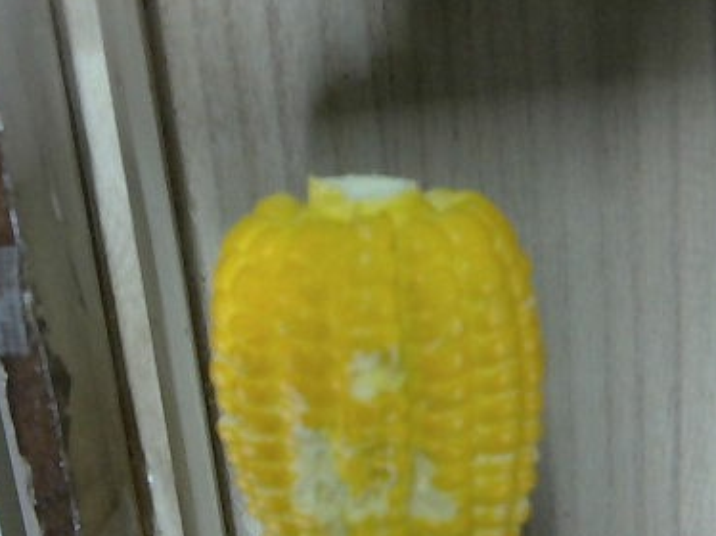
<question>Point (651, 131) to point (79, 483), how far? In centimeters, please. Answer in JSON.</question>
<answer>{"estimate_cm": 15.4}</answer>
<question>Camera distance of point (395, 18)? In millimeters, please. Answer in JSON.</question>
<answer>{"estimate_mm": 213}</answer>
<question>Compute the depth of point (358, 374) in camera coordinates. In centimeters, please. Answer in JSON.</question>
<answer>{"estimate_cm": 12.3}</answer>
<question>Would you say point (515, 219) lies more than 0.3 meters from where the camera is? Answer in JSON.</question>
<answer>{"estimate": false}</answer>
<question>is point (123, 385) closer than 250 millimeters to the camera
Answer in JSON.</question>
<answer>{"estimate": true}</answer>
